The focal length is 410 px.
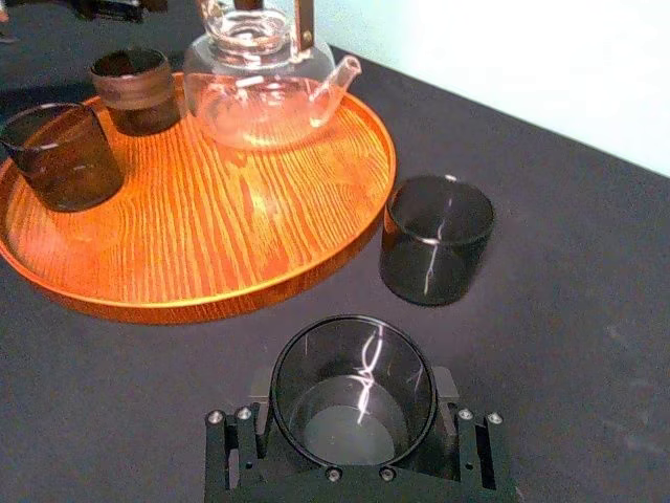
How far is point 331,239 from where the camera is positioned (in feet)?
0.988

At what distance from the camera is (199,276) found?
27.7 centimetres

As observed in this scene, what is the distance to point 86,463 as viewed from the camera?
0.659ft

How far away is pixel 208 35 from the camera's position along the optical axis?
0.351m

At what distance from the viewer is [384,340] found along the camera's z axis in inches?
7.29

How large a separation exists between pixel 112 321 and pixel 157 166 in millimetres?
163

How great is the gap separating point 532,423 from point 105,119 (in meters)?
0.457

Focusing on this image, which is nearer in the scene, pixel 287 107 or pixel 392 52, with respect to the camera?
pixel 287 107

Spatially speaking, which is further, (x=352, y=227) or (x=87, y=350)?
(x=352, y=227)

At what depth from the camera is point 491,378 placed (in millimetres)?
232

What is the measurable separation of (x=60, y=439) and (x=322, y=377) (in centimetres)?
14.0

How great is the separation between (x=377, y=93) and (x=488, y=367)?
0.344m

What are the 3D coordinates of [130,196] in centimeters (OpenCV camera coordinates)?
(-17.0, -5.0, 33.5)

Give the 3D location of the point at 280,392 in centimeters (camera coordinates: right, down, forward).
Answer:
(-2.4, 5.7, 17.3)

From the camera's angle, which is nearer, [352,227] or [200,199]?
[352,227]

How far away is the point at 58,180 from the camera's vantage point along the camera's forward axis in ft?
0.979

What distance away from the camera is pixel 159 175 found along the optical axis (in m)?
0.355

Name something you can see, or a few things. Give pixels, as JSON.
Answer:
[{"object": "glass", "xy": [354, 368]}]
